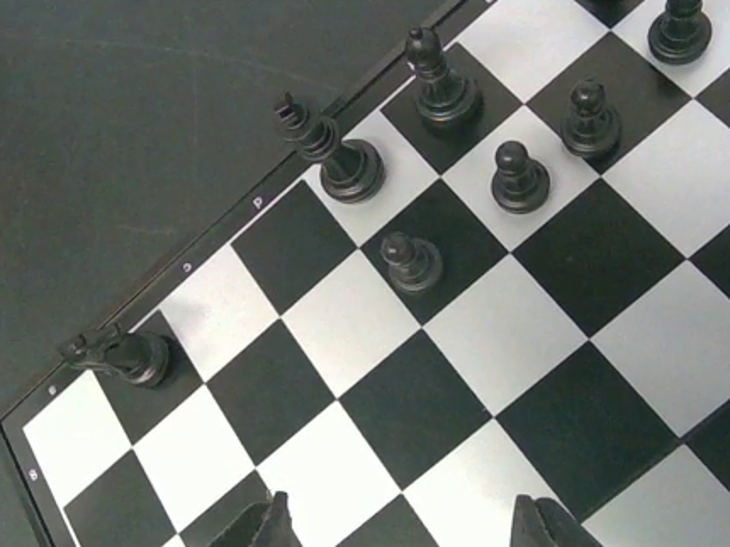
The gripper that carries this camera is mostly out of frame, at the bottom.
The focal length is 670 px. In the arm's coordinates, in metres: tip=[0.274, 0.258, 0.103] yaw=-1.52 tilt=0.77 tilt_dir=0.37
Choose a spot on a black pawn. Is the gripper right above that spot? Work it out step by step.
Black pawn: pixel (681, 31)
Spot straight below the gripper: (491, 514)
Offset right in the image ≈ 0.056 m
Offset up in the image ≈ 0.120 m
Image right, in the arm's axes = (cos(yaw), sin(yaw)) = (cos(-1.52), sin(-1.52)) = (0.051, -0.999)
Image up, in the arm's axes = (-sin(yaw), cos(yaw)) = (0.999, 0.051)
Move = offset right · image right + offset up · image up = 0.056 · (0.051, -0.999) + 0.120 · (0.999, 0.051) = (0.123, -0.050) m
New position = tip + move = (0.274, 0.258) + (0.123, -0.050) = (0.397, 0.208) m
Distance to move = √(0.123² + (-0.050)²) = 0.133 m
Lined up (within 0.02 m)? 0.133 ≥ 0.02, so no
